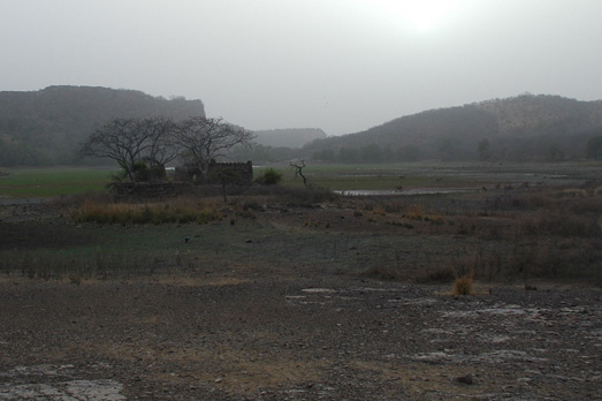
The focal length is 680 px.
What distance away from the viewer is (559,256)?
1760 cm

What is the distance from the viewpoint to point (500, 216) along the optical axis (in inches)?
1282

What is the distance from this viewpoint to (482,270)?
54.3 ft

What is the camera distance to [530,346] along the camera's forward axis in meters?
9.67

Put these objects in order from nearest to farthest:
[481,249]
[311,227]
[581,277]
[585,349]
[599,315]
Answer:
[585,349], [599,315], [581,277], [481,249], [311,227]

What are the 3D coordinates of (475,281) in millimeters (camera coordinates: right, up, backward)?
(3749, -1754, -15719)

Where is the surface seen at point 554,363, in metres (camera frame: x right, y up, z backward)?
(2.97, -1.93, -8.78)

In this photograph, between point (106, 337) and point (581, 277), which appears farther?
point (581, 277)

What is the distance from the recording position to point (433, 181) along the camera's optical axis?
234 ft

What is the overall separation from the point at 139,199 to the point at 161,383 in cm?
3668

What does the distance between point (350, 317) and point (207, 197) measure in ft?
102

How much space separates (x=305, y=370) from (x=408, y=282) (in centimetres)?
777

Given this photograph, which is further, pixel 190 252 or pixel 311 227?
pixel 311 227

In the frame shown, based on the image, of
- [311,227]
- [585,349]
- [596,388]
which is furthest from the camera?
[311,227]

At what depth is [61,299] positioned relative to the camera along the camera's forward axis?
1308cm

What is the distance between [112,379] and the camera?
7.63 m

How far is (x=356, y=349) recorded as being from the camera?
30.8 ft

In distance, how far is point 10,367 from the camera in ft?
26.5

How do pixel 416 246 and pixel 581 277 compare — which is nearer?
pixel 581 277

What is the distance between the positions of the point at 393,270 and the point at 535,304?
4.29 metres

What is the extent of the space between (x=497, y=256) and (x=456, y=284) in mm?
4154

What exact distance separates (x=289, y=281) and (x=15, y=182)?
6758 cm

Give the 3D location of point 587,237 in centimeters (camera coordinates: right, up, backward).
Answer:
(882, -113, -2291)
